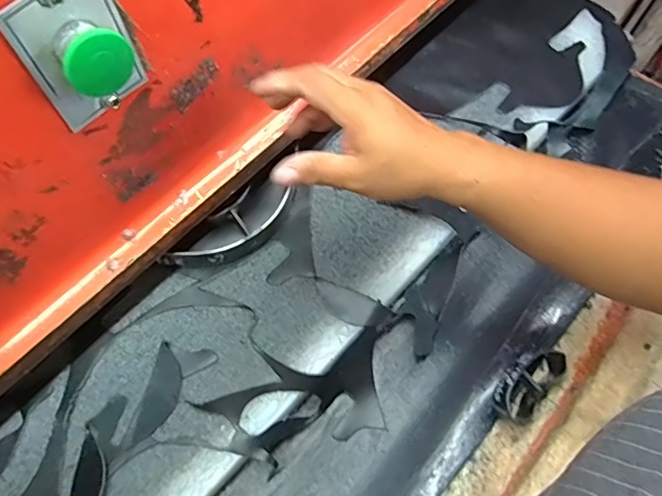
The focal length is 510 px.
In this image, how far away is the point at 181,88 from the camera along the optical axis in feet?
1.245

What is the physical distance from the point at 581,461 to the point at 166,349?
34.5 centimetres

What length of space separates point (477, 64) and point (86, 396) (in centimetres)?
55.3

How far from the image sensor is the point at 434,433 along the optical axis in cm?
46.0

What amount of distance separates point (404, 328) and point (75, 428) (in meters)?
0.307

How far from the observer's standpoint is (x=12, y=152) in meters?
0.308

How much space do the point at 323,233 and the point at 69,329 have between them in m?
0.243

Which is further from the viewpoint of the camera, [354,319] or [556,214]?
[354,319]

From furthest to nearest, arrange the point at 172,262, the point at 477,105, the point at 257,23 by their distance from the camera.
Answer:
the point at 477,105 → the point at 172,262 → the point at 257,23

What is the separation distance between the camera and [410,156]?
1.121 ft

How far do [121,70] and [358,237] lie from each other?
281 mm

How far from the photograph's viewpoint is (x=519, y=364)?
1.486ft

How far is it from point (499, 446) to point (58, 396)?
15.38 inches

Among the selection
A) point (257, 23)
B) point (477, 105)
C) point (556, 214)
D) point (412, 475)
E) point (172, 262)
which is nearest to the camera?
point (556, 214)

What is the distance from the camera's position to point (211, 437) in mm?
437

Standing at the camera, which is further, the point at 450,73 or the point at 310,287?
the point at 450,73

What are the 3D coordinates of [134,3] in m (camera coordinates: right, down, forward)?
(-0.116, -0.145, 0.306)

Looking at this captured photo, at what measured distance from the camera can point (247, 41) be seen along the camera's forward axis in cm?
40.5

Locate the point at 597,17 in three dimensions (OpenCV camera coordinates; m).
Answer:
(0.339, -0.294, 0.639)

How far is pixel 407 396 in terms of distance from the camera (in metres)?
0.483

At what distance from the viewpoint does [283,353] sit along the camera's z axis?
0.469 metres

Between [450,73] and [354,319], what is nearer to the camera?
[354,319]

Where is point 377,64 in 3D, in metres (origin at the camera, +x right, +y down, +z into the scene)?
(0.050, -0.196, 0.543)
